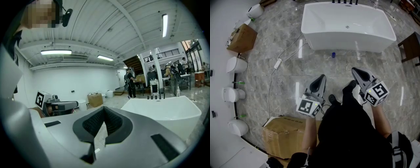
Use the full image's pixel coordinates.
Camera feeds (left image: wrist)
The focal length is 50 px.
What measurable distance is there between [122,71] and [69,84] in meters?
5.516

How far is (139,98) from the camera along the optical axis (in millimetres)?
1195

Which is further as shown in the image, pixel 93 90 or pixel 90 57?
pixel 93 90

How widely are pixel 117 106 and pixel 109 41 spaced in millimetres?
3029

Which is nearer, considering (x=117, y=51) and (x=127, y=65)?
(x=117, y=51)

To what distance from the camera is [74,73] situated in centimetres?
268.0

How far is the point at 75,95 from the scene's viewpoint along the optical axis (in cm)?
255.9

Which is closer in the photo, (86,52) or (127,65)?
(86,52)

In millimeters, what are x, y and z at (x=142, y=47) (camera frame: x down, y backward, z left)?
(-2230, -2228, -2275)

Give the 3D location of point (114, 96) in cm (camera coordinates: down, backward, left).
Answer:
(102.7, -367.4, -68.5)

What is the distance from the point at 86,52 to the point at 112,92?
122.24 inches

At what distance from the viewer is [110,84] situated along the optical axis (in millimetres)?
4357

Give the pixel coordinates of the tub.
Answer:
[164, 109]

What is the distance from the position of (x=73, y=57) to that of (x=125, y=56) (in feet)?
11.350

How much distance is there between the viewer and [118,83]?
16.648 ft

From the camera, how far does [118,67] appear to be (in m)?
5.315

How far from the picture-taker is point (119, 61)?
390.5 centimetres

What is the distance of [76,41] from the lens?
1432mm
